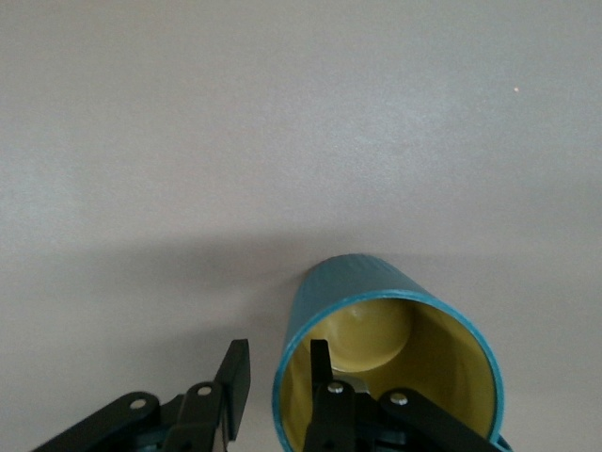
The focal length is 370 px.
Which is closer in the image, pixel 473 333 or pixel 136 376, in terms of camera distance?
pixel 473 333

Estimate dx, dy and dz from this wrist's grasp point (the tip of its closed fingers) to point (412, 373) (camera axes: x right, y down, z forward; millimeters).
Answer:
(70, 19, 33)

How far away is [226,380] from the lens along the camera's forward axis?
0.412ft

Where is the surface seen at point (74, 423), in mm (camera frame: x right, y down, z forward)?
(-147, 126, 233)

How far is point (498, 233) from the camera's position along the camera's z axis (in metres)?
0.214

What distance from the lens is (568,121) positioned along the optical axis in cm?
20.7

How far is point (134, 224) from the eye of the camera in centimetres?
21.9

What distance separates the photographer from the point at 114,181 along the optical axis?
217mm

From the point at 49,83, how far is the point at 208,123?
97 mm

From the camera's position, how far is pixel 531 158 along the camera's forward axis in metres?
0.209

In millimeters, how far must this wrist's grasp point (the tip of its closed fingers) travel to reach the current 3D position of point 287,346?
41

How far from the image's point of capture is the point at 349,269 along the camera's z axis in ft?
0.585

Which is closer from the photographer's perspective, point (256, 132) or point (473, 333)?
point (473, 333)

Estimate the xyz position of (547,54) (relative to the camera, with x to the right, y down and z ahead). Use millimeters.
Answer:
(138, -98, 203)

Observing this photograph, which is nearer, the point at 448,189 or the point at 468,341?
the point at 468,341

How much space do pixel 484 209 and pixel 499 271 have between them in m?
0.039

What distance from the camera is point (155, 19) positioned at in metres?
0.207

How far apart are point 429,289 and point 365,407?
0.394 feet

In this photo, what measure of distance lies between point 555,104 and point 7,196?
0.328 meters

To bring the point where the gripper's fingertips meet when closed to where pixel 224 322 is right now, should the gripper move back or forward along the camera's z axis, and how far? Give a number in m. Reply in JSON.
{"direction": "forward", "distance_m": 0.060}

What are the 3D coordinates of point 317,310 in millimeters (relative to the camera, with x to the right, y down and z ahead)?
(5, 30, 132)

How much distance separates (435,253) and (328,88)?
11.5cm

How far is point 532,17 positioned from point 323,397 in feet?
0.747

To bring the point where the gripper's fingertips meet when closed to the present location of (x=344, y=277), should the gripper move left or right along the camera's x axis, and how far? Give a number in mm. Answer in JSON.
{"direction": "right", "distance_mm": 30}

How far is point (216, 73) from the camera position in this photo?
20.9 cm
